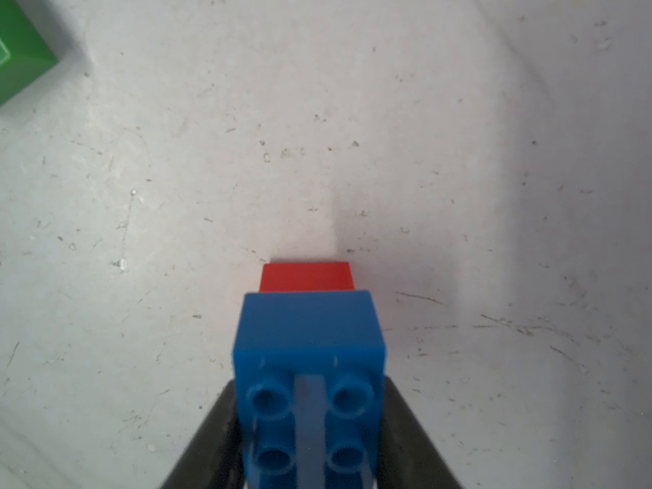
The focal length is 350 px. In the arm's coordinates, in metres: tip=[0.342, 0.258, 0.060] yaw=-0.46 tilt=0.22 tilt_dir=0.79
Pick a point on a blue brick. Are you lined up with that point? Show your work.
Blue brick: pixel (309, 352)
Where the gripper would land: (308, 398)
Gap right in the image ≈ -0.002 m
Gap up in the image ≈ 0.026 m
Image right, in the arm's axes = (cos(yaw), sin(yaw)) = (cos(-0.46), sin(-0.46)) = (0.896, -0.444)
Image up, in the arm's axes = (-sin(yaw), cos(yaw)) = (0.444, 0.896)
Move = gap right * image right + gap up * image up = -0.002 * (0.896, -0.444) + 0.026 * (0.444, 0.896) = (0.010, 0.024) m
Goal = tip + move = (0.342, 0.258) + (0.010, 0.024) = (0.352, 0.282) m
Distance to move = sqrt(0.010^2 + 0.024^2) = 0.026 m
Lined up (within 0.02 m)? 0.026 >= 0.02, so no
